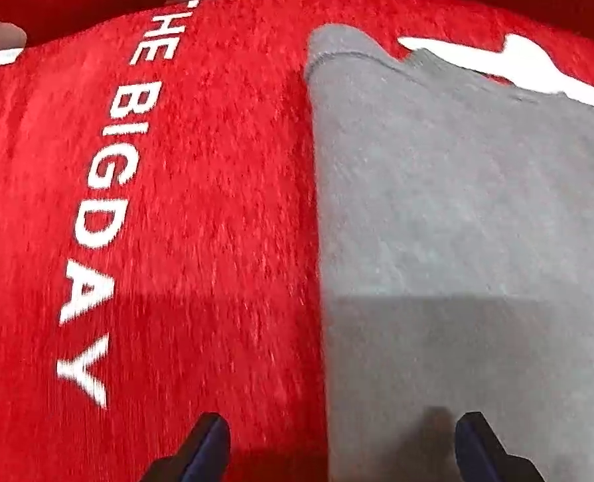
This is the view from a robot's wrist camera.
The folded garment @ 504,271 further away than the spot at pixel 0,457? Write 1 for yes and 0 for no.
0
